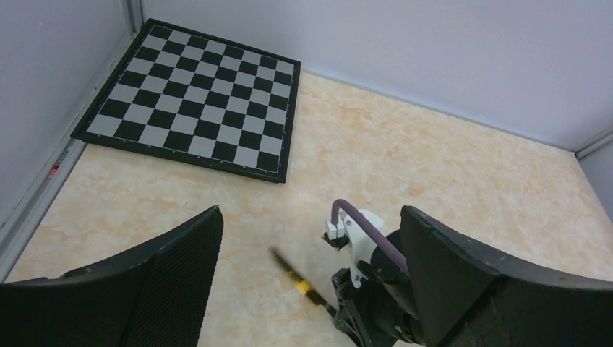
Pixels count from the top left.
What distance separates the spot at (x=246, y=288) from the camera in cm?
about 41.9 centimetres

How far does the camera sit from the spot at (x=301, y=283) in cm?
about 44.5 centimetres

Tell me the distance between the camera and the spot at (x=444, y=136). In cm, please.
about 72.9 centimetres

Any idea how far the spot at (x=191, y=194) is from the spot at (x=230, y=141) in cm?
about 10.8 centimetres

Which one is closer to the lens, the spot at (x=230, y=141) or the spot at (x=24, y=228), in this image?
the spot at (x=24, y=228)

